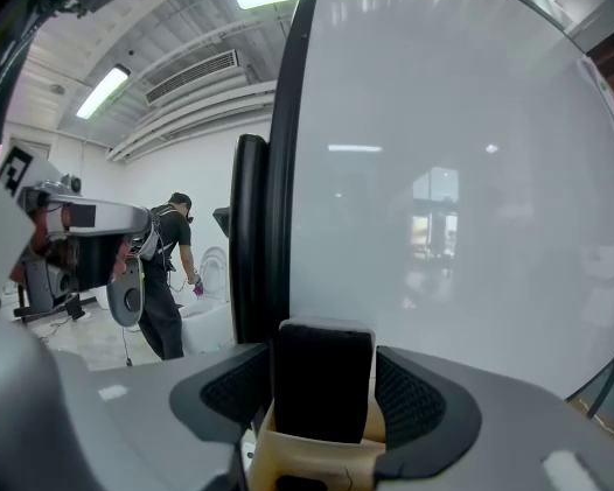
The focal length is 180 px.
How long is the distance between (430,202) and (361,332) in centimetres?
9.0

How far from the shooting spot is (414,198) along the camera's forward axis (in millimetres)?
97

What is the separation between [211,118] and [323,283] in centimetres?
292.2

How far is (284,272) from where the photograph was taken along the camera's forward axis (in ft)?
0.37

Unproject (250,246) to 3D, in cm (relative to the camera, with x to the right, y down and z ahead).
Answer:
(-3.5, 0.0, 10.7)

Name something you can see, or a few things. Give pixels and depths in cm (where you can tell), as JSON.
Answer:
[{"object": "whiteboard", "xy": [472, 197], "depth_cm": 9.0}, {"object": "person", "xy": [161, 279]}, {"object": "tan cardboard box", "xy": [309, 463]}, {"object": "eraser", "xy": [322, 366], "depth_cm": 7.9}]

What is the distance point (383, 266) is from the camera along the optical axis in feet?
0.34

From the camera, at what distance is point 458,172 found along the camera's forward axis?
91 mm

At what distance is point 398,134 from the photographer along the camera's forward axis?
0.318 ft

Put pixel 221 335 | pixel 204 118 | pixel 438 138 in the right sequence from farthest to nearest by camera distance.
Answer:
1. pixel 204 118
2. pixel 221 335
3. pixel 438 138

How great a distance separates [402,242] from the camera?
0.10 m

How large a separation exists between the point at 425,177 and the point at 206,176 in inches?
106.30

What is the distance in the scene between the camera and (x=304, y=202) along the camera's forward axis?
0.353 ft

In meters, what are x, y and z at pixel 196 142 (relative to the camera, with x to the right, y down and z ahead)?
(-1.611, -1.509, 2.194)

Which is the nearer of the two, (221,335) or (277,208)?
(277,208)

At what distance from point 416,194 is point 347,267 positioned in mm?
64

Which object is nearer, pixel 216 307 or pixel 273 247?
pixel 273 247

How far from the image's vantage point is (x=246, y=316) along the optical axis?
0.389 feet
